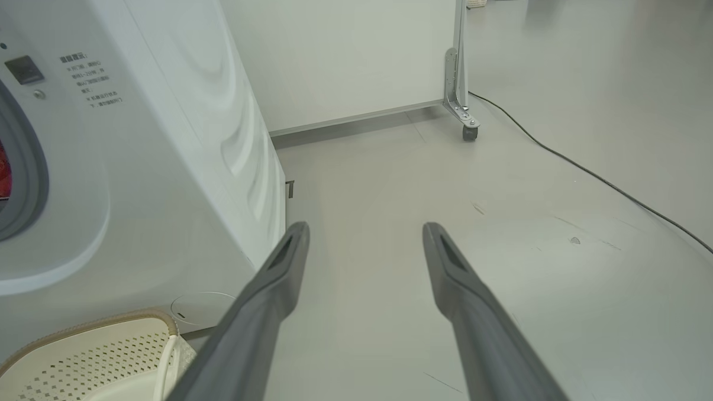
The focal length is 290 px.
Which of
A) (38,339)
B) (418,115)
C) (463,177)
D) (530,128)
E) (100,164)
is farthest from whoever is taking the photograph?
(418,115)

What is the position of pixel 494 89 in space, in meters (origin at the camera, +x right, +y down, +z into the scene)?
(0.545, -0.441, 1.188)

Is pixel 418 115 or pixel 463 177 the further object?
pixel 418 115

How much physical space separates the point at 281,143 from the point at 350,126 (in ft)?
0.843

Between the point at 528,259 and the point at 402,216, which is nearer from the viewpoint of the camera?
the point at 528,259

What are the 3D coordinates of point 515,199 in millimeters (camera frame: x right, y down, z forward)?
(386, -4, 712)

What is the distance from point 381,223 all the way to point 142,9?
548 millimetres

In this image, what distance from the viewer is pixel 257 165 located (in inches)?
23.21

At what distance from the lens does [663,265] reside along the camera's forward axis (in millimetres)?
525

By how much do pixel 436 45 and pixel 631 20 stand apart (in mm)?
1760

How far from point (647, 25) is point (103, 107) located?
8.246 feet

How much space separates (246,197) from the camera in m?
0.465

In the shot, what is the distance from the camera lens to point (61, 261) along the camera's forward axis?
360mm

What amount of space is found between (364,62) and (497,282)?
0.686 m

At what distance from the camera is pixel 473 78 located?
1.297 meters

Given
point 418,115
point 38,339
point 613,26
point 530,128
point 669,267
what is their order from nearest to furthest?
point 38,339 < point 669,267 < point 530,128 < point 418,115 < point 613,26

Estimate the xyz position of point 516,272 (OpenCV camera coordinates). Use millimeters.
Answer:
(310, 139, 554)

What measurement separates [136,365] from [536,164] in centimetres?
100.9

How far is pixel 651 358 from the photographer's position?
40.5 cm

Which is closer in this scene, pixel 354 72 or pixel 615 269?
pixel 615 269

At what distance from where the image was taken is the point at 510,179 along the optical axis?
0.769 m

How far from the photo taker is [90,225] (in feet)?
1.115

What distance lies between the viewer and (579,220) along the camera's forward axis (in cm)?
63.5
